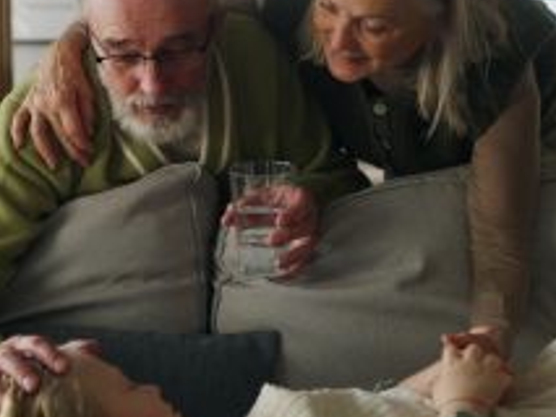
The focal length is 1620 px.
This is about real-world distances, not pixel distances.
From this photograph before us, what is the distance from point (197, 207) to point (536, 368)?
0.57 meters

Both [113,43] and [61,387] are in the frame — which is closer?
[61,387]

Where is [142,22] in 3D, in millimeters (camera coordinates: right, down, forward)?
(-199, -274, 2376)

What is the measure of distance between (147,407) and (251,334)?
14.0 inches

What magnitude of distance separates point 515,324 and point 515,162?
0.24m

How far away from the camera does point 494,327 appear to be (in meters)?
2.28

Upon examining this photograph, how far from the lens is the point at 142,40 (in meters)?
2.37

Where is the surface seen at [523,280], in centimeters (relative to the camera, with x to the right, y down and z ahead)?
(35, 10, 232)

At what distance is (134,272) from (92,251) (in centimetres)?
7

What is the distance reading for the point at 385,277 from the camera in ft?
7.72

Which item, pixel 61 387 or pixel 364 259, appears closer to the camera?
pixel 61 387

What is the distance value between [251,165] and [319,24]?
24 centimetres

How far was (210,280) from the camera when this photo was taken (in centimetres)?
244

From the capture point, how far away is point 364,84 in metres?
2.46

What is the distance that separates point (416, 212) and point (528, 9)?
0.39 metres

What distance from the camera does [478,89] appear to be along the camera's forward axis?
7.91 ft

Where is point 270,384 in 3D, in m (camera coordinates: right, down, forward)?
(-0.01, 0.24, 2.19)

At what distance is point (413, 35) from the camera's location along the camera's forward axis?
233cm

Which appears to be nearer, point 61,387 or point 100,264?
point 61,387

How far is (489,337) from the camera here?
2.15 meters

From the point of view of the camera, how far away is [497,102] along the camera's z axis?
7.92 ft
